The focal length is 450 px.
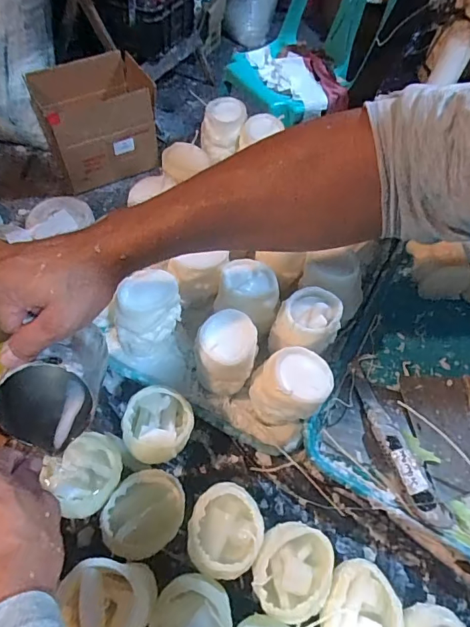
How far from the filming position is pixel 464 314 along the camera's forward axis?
612 mm

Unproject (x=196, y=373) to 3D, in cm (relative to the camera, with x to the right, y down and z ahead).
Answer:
(-4.7, 7.3, 54.2)

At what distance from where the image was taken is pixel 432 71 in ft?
2.555

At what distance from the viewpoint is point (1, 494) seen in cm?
28.2

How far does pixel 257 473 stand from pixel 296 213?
30.5 cm

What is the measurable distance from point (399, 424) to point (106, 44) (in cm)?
162.3

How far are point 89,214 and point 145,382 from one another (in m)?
1.130

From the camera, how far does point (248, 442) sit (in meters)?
0.498

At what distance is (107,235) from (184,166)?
271 millimetres

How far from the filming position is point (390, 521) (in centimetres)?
46.8

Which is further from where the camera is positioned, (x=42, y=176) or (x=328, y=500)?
(x=42, y=176)

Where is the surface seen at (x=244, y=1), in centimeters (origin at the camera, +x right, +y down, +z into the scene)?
(4.5, -144.7, 207.5)

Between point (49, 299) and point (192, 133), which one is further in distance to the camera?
point (192, 133)

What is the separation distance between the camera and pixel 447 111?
0.266m

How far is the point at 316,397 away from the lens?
0.440m

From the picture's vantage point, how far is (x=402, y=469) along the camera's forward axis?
18.87 inches

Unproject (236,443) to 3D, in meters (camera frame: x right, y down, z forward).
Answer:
(0.001, 0.147, 0.505)

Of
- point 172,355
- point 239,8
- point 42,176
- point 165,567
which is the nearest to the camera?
point 165,567

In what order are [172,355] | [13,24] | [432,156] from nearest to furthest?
[432,156] → [172,355] → [13,24]

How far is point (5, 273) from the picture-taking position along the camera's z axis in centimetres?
32.7

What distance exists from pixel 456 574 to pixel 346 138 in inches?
17.12

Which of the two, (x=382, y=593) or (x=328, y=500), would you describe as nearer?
(x=382, y=593)

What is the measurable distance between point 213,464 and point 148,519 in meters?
0.111
